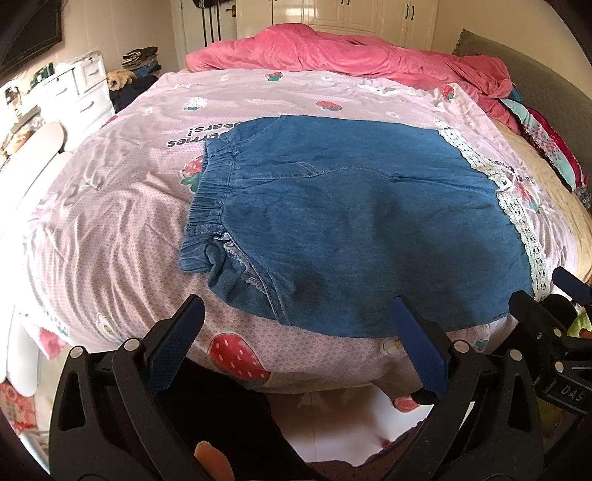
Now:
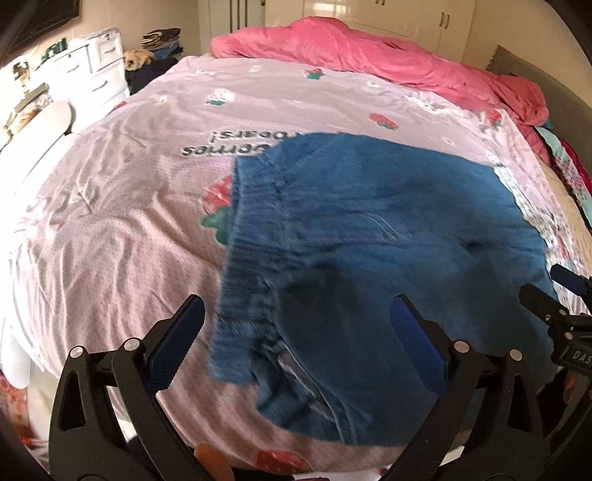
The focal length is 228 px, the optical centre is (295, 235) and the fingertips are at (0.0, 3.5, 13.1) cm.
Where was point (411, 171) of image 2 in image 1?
[342, 135]
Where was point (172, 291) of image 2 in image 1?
[160, 221]
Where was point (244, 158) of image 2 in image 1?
[210, 140]
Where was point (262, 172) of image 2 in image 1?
[223, 147]
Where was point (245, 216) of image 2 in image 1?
[208, 171]
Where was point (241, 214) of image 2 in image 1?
[206, 170]
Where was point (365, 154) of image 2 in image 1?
[301, 127]
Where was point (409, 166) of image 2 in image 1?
[341, 131]
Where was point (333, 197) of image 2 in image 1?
[271, 155]
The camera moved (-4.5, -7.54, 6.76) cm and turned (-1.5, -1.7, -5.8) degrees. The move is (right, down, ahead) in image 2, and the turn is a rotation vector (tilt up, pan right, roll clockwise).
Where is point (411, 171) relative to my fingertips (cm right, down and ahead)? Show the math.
In image 1: (342, 135)
Lens distortion: too large to triangulate
Depth by eye ≈ 24.7 cm
Right of the camera ≈ 14.2 cm
Down from the camera ≈ -7.8 cm
Offset = (right, down, depth) − fingertips = (14.2, -7.8, 24.7) − (0.0, 3.5, 13.1) = (14.2, -11.3, 11.6) cm
Is that point where the fingertips would close? no
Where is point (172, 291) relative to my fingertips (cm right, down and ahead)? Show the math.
In image 1: (160, 221)
Lens distortion: too large to triangulate
Depth by eye ≈ 14.7 cm
Right of the camera ≈ -9.1 cm
Down from the camera ≈ 4.2 cm
Offset = (right, down, depth) − fingertips = (-9.1, 4.2, 14.7) − (0.0, 3.5, 13.1) = (-9.1, 0.7, 1.6) cm
Is that point where the fingertips would close? no
